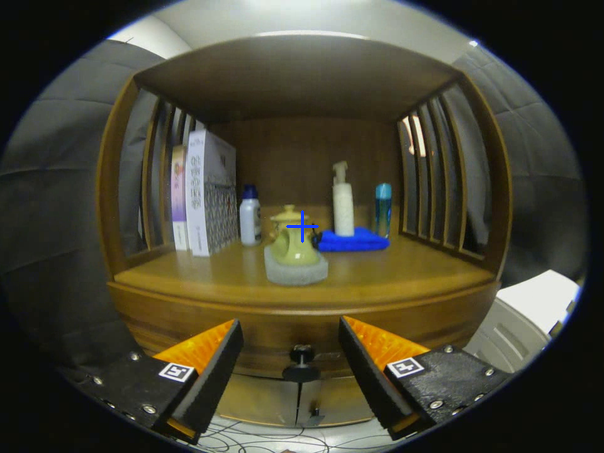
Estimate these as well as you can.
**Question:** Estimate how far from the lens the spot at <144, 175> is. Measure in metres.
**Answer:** 0.259

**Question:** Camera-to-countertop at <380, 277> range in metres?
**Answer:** 0.233

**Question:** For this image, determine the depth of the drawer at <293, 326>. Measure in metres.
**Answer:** 0.171

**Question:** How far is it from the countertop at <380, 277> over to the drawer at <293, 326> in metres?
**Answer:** 0.127

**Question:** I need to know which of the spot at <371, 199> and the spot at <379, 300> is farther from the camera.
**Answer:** spot at <371, 199>

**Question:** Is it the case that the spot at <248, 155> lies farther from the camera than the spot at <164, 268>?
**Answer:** Yes

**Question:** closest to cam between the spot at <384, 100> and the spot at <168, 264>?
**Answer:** spot at <168, 264>

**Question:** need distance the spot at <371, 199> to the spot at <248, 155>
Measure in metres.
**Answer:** 0.340

